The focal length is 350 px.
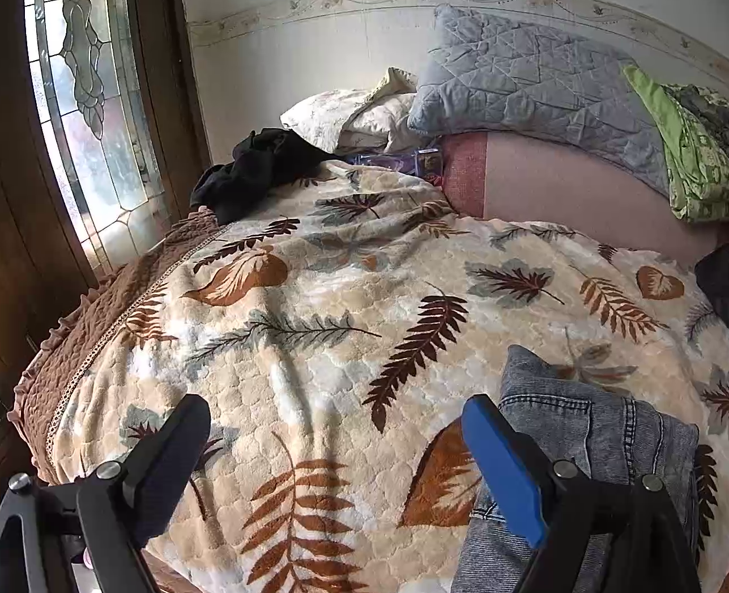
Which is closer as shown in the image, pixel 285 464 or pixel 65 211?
pixel 285 464

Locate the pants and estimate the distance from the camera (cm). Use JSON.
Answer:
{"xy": [591, 441], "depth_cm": 22.0}

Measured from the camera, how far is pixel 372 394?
0.33 m

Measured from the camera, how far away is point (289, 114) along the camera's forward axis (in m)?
0.77

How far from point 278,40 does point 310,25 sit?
0.12 m

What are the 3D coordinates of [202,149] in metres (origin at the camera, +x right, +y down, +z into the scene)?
(-0.586, -0.547, 1.101)

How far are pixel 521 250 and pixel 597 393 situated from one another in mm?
364

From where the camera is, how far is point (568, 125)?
0.55 meters

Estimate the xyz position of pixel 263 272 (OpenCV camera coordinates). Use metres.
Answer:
(-0.137, -0.033, 0.461)

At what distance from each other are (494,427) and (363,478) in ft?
0.66

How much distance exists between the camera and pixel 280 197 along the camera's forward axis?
2.404 ft

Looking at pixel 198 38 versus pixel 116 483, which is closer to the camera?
pixel 116 483

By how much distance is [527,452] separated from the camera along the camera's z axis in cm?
8.1

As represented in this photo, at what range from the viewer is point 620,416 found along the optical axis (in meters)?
0.23

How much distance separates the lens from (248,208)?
68.9 centimetres

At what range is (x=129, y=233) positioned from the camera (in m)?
0.90

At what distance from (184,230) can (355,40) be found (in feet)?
2.43

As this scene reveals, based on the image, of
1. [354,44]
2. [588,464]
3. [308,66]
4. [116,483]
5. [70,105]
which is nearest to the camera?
[116,483]

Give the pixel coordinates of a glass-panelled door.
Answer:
(75, 101)
